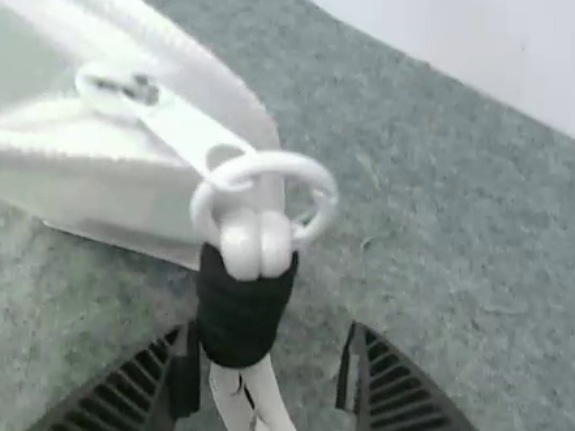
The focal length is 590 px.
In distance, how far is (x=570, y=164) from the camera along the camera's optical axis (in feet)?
1.250

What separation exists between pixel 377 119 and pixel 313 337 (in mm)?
169

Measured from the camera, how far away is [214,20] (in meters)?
0.429

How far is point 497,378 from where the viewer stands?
0.904ft

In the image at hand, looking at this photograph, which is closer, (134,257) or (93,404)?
(93,404)

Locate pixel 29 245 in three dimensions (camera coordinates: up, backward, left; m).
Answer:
(-0.015, -0.281, 0.126)

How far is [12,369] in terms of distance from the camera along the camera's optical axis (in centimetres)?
24.1

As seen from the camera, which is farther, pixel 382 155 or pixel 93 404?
pixel 382 155

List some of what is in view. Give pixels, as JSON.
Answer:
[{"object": "slider", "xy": [114, 85]}, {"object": "cord", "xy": [240, 300]}]

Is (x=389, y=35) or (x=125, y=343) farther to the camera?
(x=389, y=35)

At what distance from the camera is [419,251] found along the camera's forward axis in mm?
316

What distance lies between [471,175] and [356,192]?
0.075m

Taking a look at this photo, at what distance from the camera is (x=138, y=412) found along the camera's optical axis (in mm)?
95

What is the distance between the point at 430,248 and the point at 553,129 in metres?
0.149

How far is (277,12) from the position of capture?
1.466ft

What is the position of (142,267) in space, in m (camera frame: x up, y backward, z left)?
(-0.025, -0.279, 0.070)

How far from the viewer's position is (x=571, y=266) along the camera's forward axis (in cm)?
32.7
